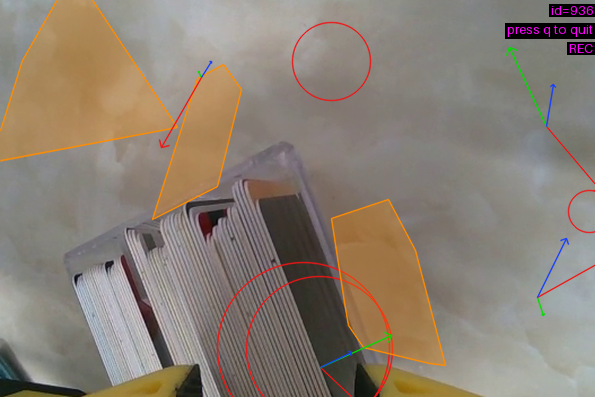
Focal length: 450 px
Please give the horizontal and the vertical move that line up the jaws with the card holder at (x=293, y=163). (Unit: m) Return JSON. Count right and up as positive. {"right_m": 0.01, "up_m": 0.02}
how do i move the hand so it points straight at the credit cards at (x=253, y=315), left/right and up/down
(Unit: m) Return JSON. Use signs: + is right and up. {"right_m": -0.01, "up_m": 0.01}
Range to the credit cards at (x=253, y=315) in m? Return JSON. {"result_m": 0.10}
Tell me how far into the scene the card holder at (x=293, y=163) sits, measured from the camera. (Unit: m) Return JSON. {"result_m": 0.16}
